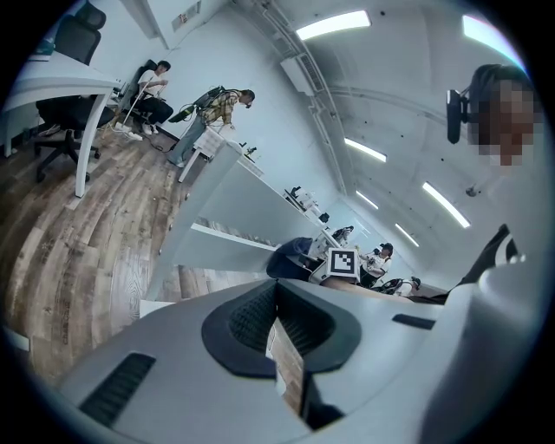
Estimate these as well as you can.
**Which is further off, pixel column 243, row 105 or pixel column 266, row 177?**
Pixel column 266, row 177 sits farther back.

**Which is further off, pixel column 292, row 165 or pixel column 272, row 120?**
Pixel column 292, row 165 sits farther back.

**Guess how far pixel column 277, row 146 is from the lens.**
I'd say 343 cm.

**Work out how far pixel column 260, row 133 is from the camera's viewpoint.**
300 cm from the camera.

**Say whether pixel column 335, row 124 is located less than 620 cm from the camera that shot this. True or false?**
true

